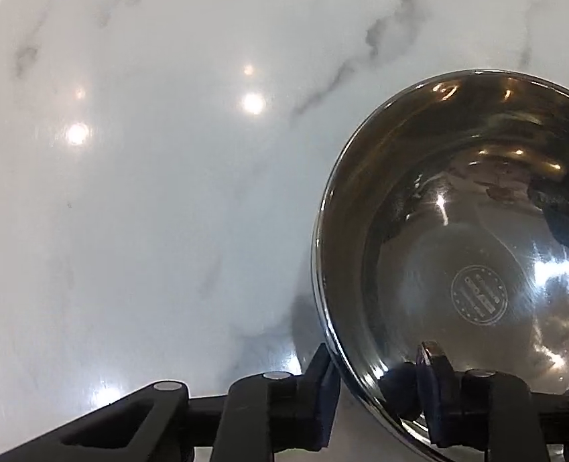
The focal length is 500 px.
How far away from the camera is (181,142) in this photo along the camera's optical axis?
0.695 ft

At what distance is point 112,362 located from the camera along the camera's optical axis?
18.0cm

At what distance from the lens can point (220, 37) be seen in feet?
0.762

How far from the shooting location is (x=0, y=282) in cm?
18.9

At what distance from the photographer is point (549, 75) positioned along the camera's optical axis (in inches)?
9.20

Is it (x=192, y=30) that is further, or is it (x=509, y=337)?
(x=192, y=30)

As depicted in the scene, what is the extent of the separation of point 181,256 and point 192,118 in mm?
62

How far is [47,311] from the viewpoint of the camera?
18.6cm

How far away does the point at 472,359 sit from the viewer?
0.537 ft

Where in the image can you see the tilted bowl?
[507, 258]

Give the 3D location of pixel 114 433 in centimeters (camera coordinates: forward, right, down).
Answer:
(8.5, -3.3, 3.7)

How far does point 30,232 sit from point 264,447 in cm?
16.4

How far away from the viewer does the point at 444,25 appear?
0.241 m

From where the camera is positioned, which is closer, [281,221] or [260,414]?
[260,414]

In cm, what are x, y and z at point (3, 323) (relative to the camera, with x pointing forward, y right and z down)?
(18.3, -11.9, 3.7)

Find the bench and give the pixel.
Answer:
(138, 91)

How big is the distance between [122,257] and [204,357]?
0.052 m

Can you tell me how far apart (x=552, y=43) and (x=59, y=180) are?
0.266 metres

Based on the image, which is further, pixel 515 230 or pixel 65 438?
pixel 515 230
